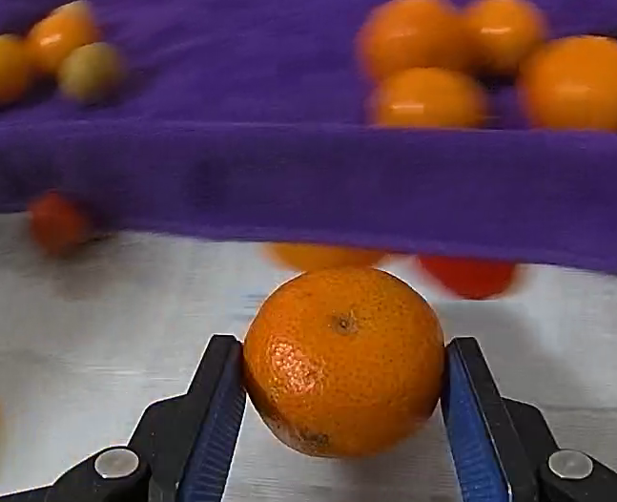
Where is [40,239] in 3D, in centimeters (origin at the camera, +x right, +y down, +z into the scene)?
(-8.9, -0.3, 18.1)

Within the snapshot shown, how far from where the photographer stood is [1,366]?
0.537 feet

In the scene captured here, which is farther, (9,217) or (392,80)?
(9,217)

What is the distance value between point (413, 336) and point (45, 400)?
0.11 metres

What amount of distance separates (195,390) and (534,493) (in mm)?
57

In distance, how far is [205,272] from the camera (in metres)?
0.18

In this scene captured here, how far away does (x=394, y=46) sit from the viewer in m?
0.19

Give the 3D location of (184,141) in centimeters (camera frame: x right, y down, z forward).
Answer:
(-3.6, -3.1, 16.5)

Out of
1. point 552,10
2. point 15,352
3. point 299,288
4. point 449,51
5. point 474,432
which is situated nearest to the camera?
point 474,432

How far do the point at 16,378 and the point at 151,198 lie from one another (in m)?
0.07

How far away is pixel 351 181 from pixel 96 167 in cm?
8.1

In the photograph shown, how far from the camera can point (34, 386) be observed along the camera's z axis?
158 millimetres

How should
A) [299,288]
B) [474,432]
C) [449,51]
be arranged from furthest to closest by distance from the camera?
[449,51] → [299,288] → [474,432]

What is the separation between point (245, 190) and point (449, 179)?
0.194 ft

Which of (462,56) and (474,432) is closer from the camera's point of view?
(474,432)

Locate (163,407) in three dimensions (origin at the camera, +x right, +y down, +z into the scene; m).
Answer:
(-0.024, 0.026, 0.093)

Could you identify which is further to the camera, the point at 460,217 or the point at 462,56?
the point at 462,56

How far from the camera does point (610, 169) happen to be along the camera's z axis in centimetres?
14.1

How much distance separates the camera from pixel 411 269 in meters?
0.17

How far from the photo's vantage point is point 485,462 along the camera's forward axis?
81 mm

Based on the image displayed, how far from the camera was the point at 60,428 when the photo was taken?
0.487ft

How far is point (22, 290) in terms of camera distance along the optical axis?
0.601 ft

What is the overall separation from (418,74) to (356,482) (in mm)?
124
